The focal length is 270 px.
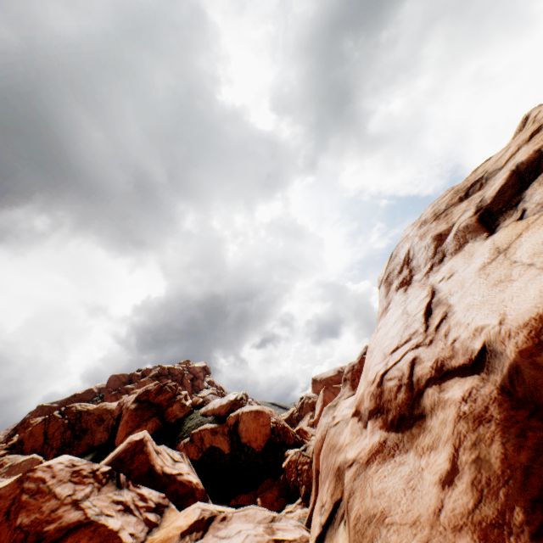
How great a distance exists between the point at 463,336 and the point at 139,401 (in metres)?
59.2

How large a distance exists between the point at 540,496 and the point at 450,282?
18.6 feet

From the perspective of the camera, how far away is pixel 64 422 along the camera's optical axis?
185ft

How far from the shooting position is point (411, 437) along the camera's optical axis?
593 cm

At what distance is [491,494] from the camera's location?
3809mm

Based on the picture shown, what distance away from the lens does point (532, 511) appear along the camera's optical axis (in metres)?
3.38

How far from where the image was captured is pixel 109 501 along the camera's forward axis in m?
12.8

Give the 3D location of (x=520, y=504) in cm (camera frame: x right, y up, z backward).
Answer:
(319, -299, -348)

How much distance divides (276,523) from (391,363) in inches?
299

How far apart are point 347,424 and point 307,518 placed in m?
6.55

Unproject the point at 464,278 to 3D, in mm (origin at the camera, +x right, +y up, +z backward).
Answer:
(5177, -193, -7281)

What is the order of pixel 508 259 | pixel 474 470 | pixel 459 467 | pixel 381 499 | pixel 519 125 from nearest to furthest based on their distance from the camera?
pixel 474 470 → pixel 459 467 → pixel 381 499 → pixel 508 259 → pixel 519 125

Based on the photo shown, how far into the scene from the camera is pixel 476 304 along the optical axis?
234 inches

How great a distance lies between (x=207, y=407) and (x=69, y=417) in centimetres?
3514

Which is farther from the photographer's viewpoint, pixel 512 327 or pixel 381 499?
pixel 381 499

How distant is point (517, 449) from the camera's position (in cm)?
382

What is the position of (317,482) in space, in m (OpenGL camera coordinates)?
(2.16, -9.85, -12.69)

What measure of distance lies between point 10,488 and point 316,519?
14.0 meters

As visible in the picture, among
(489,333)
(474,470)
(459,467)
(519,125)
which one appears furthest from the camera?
(519,125)

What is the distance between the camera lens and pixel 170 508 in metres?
14.1

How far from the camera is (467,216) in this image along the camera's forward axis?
923cm

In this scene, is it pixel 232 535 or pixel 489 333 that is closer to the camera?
pixel 489 333
